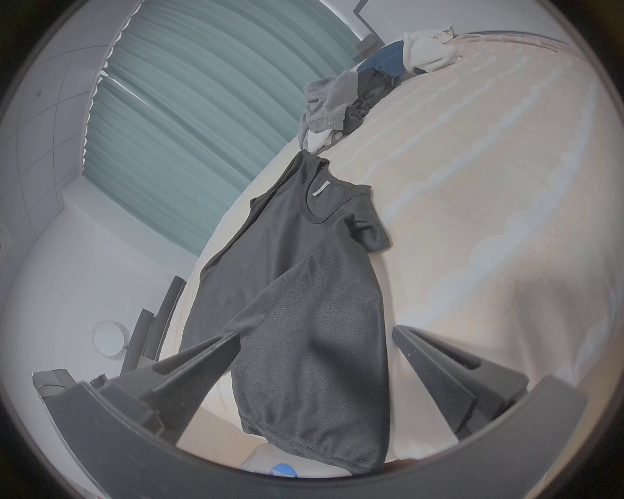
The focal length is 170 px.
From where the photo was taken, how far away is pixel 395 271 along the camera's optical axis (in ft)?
0.33

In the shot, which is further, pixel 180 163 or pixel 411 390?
pixel 180 163

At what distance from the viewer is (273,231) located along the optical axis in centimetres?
27.8

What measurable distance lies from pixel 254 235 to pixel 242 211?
39.1 centimetres

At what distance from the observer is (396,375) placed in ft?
0.23

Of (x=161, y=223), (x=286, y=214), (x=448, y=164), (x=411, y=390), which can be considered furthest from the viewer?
(x=161, y=223)

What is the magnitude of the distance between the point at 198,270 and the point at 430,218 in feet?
3.37

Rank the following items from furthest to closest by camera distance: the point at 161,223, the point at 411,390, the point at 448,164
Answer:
the point at 161,223, the point at 448,164, the point at 411,390

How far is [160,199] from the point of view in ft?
5.42

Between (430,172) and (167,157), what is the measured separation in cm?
223.3

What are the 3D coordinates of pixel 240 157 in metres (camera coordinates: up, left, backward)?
(0.906, 0.697, -1.455)

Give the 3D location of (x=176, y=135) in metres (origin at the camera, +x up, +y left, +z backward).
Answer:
(1.133, 1.337, -1.180)

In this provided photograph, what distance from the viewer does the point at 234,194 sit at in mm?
1741

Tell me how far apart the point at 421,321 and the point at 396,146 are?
196mm

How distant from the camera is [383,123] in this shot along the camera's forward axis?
23.2cm

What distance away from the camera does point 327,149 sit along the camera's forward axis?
1.166ft

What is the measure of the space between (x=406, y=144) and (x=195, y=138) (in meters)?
1.90

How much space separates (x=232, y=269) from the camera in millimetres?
352

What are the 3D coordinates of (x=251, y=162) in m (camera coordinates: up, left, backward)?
(0.866, 0.597, -1.503)

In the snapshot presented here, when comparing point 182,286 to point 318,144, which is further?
point 182,286

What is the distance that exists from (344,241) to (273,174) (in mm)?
638

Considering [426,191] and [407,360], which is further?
[426,191]

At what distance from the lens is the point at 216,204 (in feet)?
5.97
